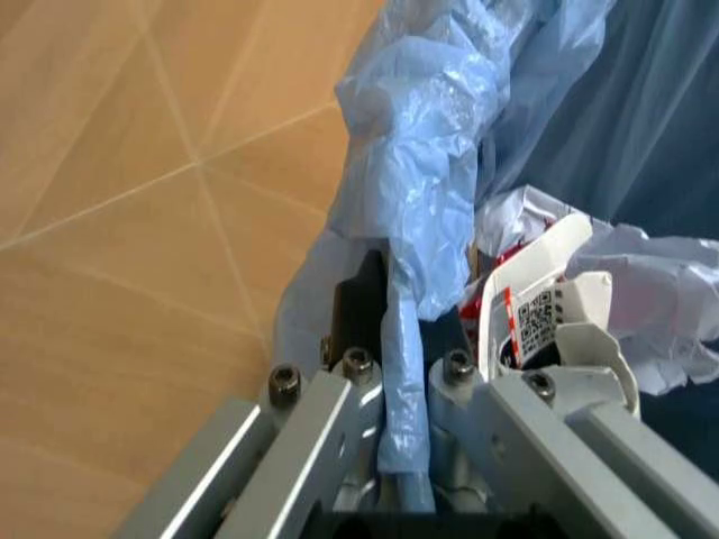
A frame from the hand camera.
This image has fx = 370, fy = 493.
[request] What is the Euclidean distance between the spot at pixel (307, 85) and the spot at pixel (70, 273)? Report lengths in centimetres. Format: JSON
[reply] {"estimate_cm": 36.1}
[request] Is the spot at pixel (149, 445) less than 20 centimetres away from where the picture was taken? Format: JSON
[reply] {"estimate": false}
[request] How far into the scene is the spot at pixel (217, 124), counting from the camera? Report lengths in centimetres. Format: JSON
[reply] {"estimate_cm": 50.6}
[request] What is the depth value of the spot at pixel (218, 122)? Report lengths in centimetres. Format: JSON
[reply] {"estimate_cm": 50.7}
[request] Hey, which is nearer the camera, the spot at pixel (307, 85) or the spot at pixel (70, 273)? Format: JSON
[reply] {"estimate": "spot at pixel (70, 273)"}
